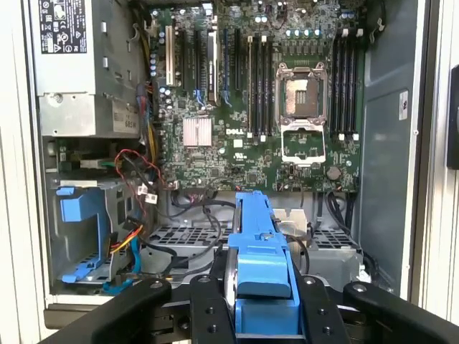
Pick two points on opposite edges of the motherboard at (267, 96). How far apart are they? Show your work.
Real size: about 32.3 cm
Opposite edges: (153, 96), (362, 96)
Apparent size = 362 - 153 = 209 px
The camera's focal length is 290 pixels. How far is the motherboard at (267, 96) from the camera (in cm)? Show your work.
Distance from the camera = focal length * real size / apparent size = 290 * 32.3 / 209 = 44.8 cm
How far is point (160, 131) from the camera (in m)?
0.45
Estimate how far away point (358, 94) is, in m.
0.43
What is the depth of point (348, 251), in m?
0.37
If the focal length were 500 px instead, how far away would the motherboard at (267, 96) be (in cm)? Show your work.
Distance from the camera = focal length * real size / apparent size = 500 * 32.3 / 209 = 77.3 cm
